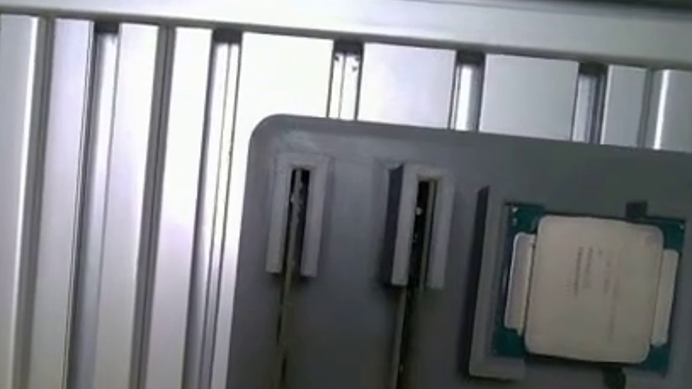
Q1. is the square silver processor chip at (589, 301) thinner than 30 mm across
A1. no

